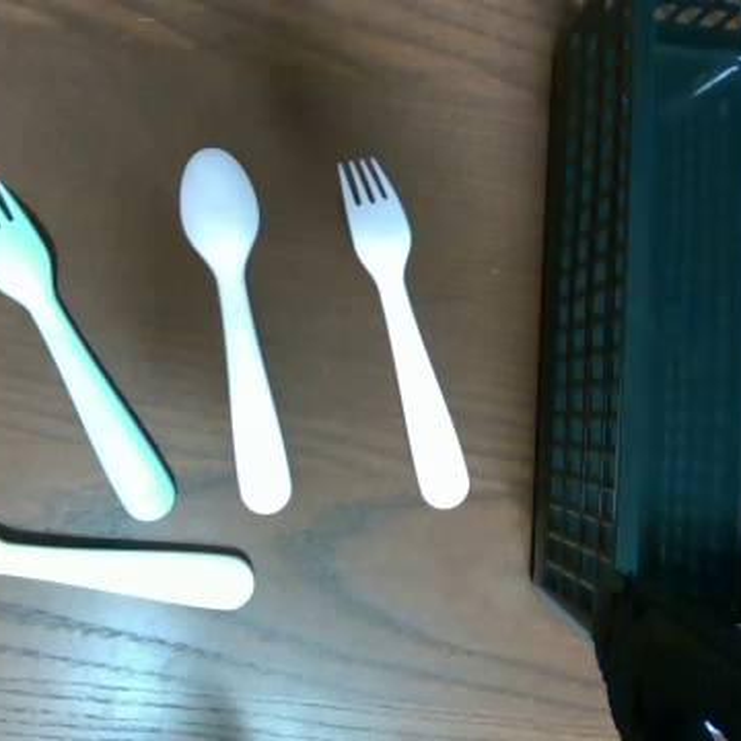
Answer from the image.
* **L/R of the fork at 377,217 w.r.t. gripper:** right
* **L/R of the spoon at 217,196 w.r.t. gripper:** left
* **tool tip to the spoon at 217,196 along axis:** 22.0 centimeters
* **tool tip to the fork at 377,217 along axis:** 22.4 centimeters
